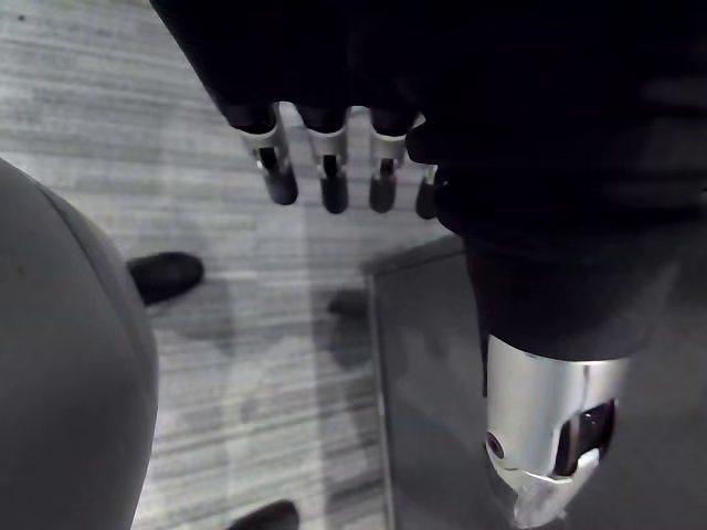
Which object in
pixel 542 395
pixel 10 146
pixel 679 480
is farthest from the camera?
pixel 10 146

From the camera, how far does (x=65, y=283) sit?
0.16m

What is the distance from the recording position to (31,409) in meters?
0.12

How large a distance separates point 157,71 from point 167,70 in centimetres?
1.5

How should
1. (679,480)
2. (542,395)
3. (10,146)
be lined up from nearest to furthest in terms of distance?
(542,395) < (679,480) < (10,146)

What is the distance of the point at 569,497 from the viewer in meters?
0.07

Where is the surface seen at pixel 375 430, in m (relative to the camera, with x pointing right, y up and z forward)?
(0.022, -0.288, 0.627)

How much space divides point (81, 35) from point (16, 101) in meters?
0.14

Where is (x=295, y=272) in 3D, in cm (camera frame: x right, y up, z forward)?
(-12.1, 0.7, 59.9)

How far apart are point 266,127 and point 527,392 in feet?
0.38

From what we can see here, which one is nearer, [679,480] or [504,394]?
[504,394]

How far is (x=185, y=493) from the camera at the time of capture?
49.0 cm

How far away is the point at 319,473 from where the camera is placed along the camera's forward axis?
0.57 metres

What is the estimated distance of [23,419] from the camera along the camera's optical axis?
0.12 m

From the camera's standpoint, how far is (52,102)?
49.1 centimetres

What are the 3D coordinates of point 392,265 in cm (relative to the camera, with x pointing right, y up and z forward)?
(3.0, 1.1, 33.9)

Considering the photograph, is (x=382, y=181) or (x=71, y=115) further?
(x=71, y=115)

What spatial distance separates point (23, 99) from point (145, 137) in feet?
0.53

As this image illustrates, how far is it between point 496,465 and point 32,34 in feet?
2.58

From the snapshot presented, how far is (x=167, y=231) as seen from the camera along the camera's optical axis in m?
0.53

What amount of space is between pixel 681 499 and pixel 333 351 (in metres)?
0.51

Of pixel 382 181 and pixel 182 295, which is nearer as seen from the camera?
pixel 382 181

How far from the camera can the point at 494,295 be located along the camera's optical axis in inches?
2.41
